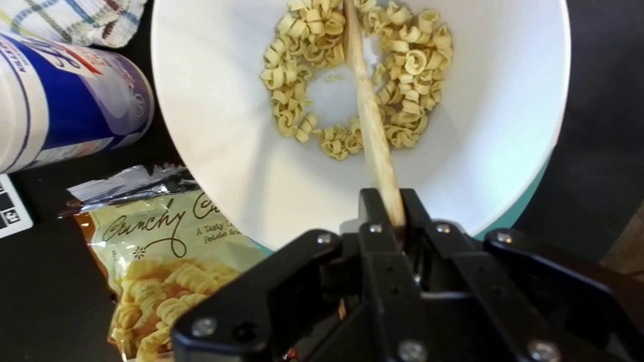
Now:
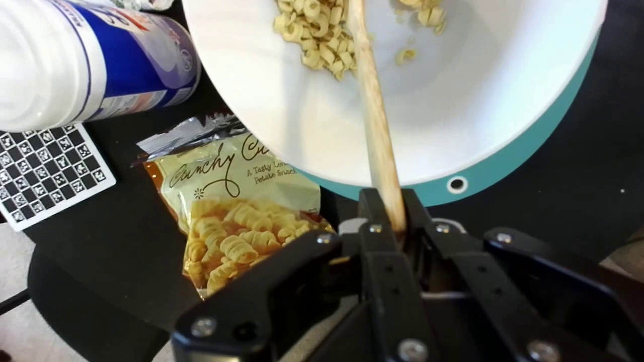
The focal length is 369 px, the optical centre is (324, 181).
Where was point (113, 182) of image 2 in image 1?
[29, 225]
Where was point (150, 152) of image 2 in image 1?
[83, 199]
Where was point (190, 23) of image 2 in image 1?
[159, 85]
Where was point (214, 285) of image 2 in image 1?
[145, 354]
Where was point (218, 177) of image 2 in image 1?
[163, 236]
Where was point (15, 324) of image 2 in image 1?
out of view
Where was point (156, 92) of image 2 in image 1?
[101, 140]
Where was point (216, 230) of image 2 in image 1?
[154, 292]
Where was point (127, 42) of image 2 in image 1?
[75, 88]
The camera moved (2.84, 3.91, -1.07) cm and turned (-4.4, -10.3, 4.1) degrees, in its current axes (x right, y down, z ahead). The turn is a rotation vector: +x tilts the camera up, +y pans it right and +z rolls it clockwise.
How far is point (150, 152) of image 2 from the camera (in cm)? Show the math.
In image 1: (83, 199)
Lens distortion: small
Corrected for the turn = (83, 199) rotated by (4.4, 10.3, -4.1) degrees = (170, 184)
Disparity in y = 184 - 152 = 32 px
Pixels from centre = 184 - 181 = 3 px
Depth = (focal length * move down - pixels from centre * move ahead) / disparity = (369 * 3.91 - 3 * (-1.07)) / 32 = (1442.79 - (-3.21)) / 32 = 1446 / 32 = 45.2 cm
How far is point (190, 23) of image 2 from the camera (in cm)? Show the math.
In image 1: (159, 85)
Lens distortion: small
Corrected for the turn = (159, 85) rotated by (4.4, 10.3, -4.1) degrees = (224, 70)
Disparity in y = 70 - 23 = 47 px
Pixels from centre = 70 - 181 = -111 px
Depth = (focal length * move down - pixels from centre * move ahead) / disparity = (369 * 3.91 - (-111) * (-1.07)) / 47 = (1442.79 - 118.77) / 47 = 1324.02 / 47 = 28.2 cm
